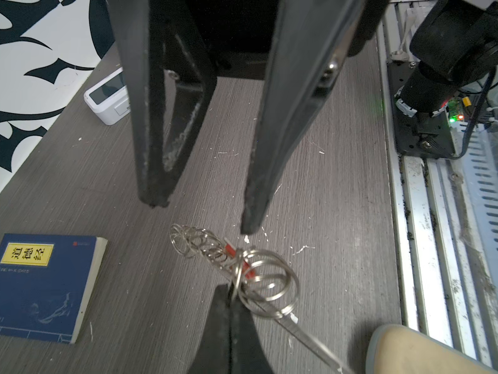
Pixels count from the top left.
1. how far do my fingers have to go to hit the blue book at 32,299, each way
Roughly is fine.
left: 282 millimetres / down: 194 millimetres / forward: 140 millimetres
